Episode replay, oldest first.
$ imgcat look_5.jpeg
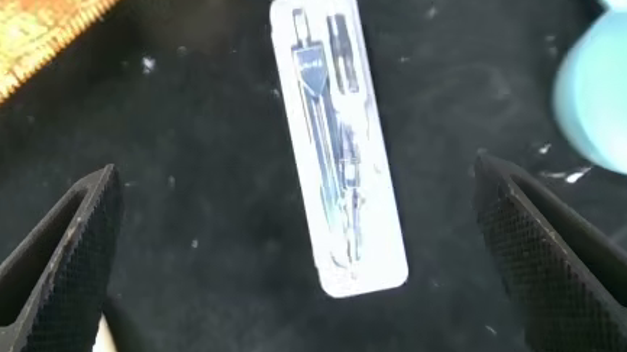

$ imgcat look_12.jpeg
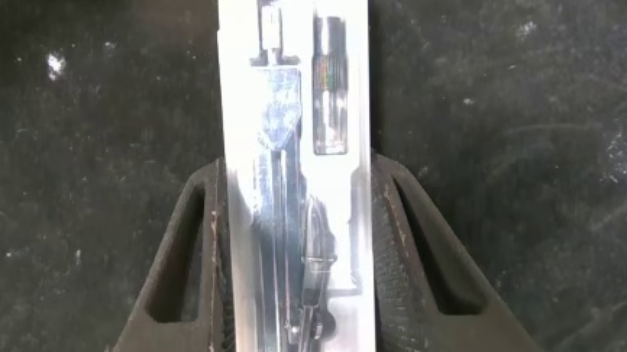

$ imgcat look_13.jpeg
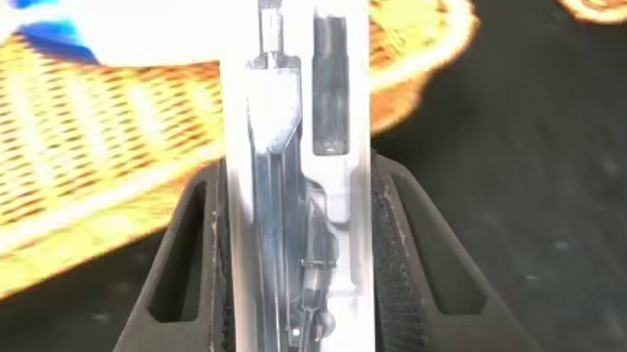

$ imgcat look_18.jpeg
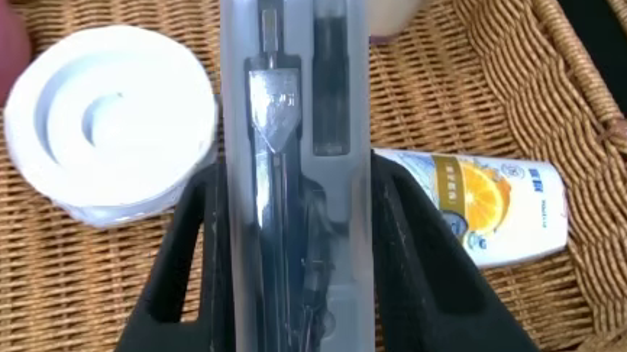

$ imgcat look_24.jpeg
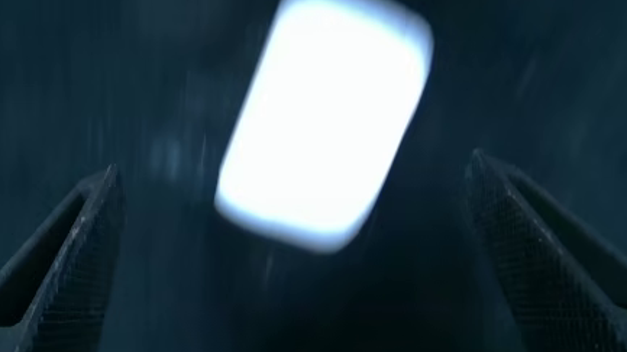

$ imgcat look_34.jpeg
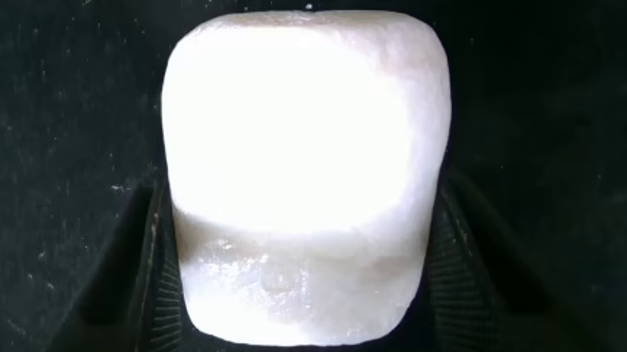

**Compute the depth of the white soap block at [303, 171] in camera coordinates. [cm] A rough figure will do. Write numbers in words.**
Ten centimetres

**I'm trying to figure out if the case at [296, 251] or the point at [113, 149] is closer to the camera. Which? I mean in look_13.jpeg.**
The case at [296, 251]

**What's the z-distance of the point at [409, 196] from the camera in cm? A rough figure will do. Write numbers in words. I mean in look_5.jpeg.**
Twenty-one centimetres

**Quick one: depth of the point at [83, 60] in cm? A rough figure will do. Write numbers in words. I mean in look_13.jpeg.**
Twenty-three centimetres

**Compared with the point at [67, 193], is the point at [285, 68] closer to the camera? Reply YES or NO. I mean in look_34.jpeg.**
YES

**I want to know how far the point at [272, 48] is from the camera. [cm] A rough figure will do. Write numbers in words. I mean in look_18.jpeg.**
Eleven centimetres

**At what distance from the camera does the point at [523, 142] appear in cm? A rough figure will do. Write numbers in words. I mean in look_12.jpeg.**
Thirteen centimetres

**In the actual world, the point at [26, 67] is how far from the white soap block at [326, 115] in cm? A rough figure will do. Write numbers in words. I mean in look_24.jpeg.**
Twelve centimetres

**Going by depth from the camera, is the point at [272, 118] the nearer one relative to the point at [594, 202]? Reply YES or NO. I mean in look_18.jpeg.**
YES

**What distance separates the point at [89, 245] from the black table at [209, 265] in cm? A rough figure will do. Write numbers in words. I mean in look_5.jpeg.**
Eleven centimetres

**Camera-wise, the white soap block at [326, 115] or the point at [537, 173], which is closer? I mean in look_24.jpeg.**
The white soap block at [326, 115]

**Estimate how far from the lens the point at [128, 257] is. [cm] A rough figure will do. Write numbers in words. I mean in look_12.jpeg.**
Twelve centimetres

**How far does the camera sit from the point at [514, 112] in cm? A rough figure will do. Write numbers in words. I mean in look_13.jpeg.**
Twenty-seven centimetres

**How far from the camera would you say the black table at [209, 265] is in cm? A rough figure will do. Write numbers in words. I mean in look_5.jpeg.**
Twenty centimetres

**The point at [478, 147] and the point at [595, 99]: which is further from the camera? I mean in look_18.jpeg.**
The point at [478, 147]

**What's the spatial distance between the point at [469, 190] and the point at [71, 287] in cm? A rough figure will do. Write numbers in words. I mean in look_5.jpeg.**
Seventeen centimetres

